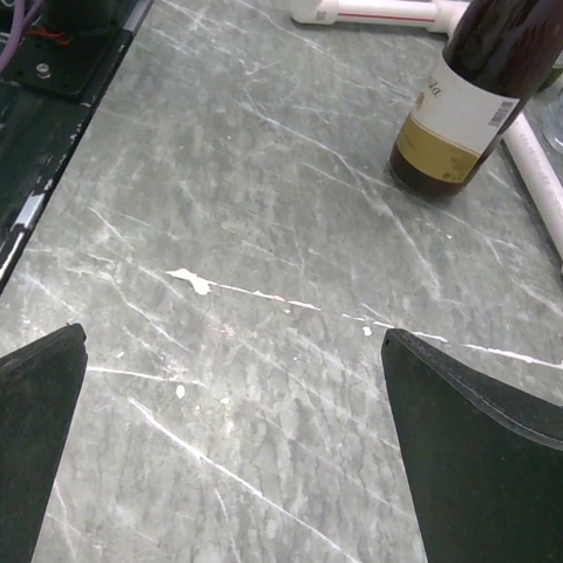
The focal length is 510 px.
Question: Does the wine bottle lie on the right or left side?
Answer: right

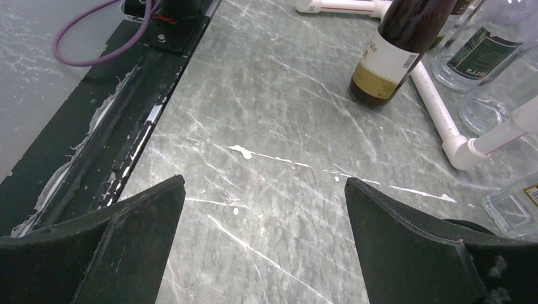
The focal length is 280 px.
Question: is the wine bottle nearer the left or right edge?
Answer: right

